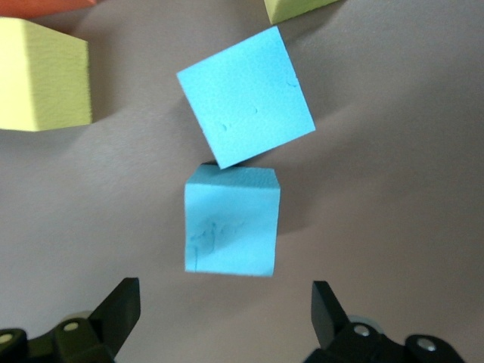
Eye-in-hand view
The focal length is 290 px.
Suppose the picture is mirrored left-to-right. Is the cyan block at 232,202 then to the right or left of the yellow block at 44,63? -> left
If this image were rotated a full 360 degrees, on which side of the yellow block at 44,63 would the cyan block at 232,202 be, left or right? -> right
